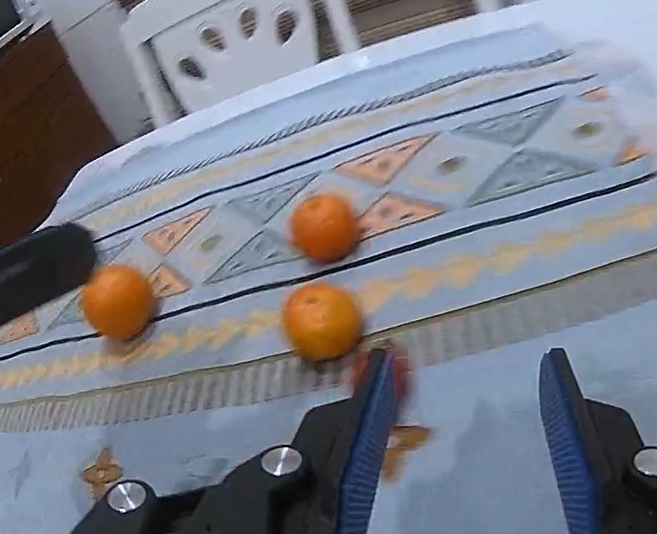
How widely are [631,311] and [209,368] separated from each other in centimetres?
25.2

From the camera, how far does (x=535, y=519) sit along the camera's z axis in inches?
7.27

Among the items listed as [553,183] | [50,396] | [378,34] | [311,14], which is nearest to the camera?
[553,183]

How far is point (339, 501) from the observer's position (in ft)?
0.26

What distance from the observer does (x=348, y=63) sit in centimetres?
61.2

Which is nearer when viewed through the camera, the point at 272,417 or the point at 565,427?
the point at 565,427

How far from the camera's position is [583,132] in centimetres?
32.4

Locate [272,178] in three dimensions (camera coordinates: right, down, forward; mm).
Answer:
(-50, -75, 449)

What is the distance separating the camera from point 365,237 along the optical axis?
0.35 meters

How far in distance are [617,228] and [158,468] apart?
305mm

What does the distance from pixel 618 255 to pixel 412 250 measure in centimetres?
12.6

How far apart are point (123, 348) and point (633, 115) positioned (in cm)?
42.0

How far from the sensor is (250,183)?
458mm

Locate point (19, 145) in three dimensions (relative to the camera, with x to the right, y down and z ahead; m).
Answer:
(-1.057, -0.366, 1.487)

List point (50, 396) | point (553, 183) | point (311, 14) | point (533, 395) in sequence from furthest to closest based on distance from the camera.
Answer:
point (311, 14) > point (50, 396) > point (553, 183) > point (533, 395)

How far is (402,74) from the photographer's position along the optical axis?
0.51 metres

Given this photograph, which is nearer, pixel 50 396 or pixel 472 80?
pixel 50 396

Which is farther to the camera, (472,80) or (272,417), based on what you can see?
(472,80)

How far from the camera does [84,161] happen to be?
179.5 centimetres

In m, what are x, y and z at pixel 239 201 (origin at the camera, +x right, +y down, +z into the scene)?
(-0.078, -0.054, 0.445)

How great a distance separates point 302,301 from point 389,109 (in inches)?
9.13

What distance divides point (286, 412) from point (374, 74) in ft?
1.28

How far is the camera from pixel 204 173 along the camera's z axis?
507mm
